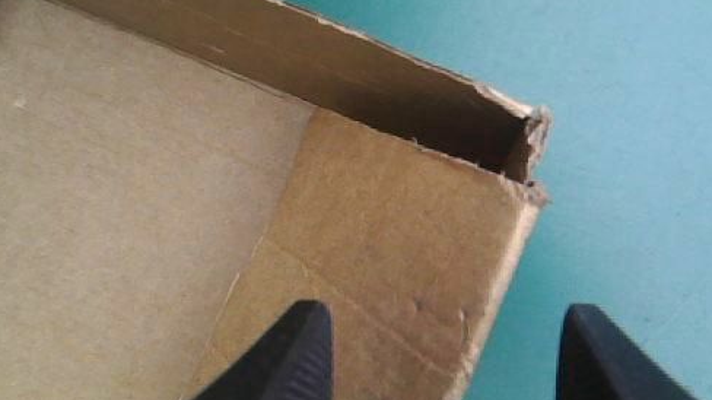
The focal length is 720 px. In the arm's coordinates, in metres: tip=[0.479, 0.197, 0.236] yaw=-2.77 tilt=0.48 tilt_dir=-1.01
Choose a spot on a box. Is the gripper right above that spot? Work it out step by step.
Box: at (202, 155)
Where the gripper would land: (450, 343)
Offset right in the picture ~ -0.102 m
Offset up in the picture ~ 0.049 m
Picture right, in the arm's axes = (cos(yaw), sin(yaw)) = (cos(-2.77), sin(-2.77)) = (-0.932, -0.363)
Picture up, in the arm's axes = (-sin(yaw), cos(yaw)) = (0.363, -0.932)
Move = offset right * picture right + offset up * picture up = -0.102 * (-0.932, -0.363) + 0.049 * (0.363, -0.932) = (0.113, -0.009) m
New position = tip + move = (0.479, 0.197) + (0.113, -0.009) = (0.592, 0.188) m
Distance to move = sqrt(0.113**2 + (-0.009)**2) = 0.113 m
Lined up (within 0.02 m)? 0.113 >= 0.02, so no
